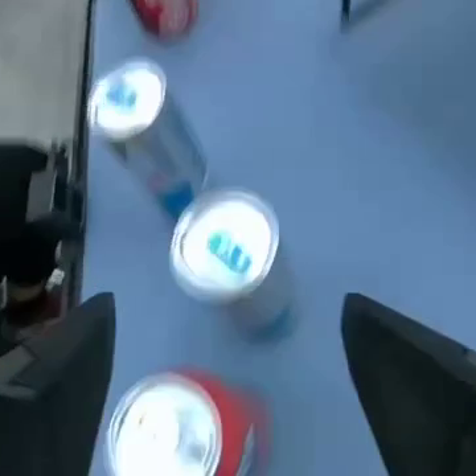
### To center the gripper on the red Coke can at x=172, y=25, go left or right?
left

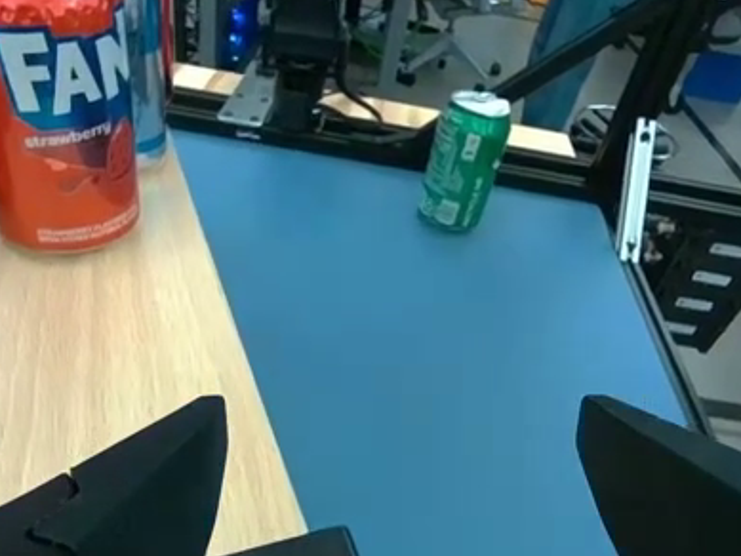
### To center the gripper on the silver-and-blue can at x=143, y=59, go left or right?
left

